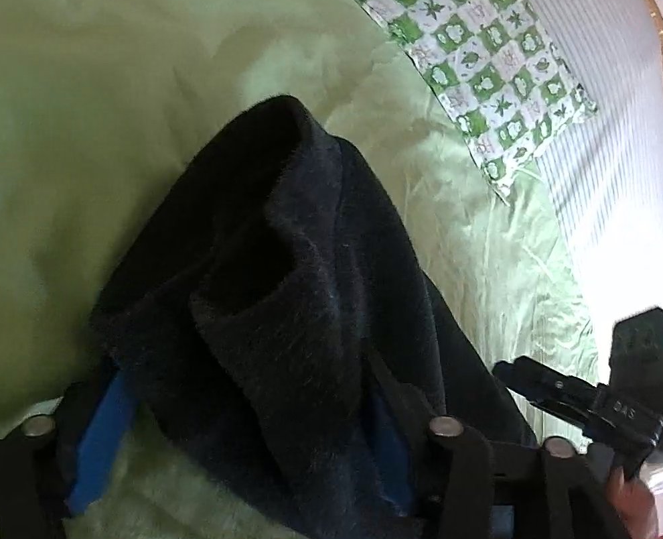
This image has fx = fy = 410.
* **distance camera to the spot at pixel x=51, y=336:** 0.092 m
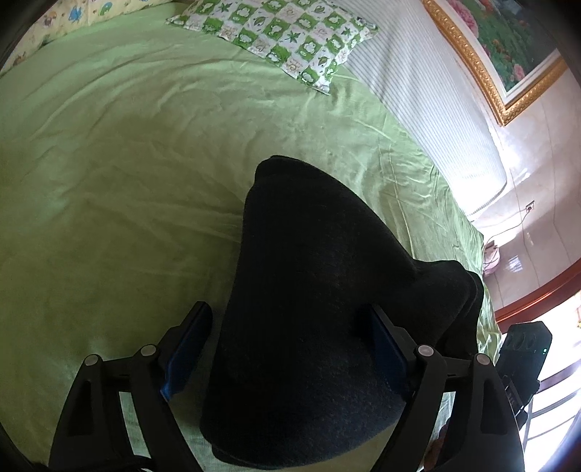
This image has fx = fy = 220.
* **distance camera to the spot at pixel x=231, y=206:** 0.154 m
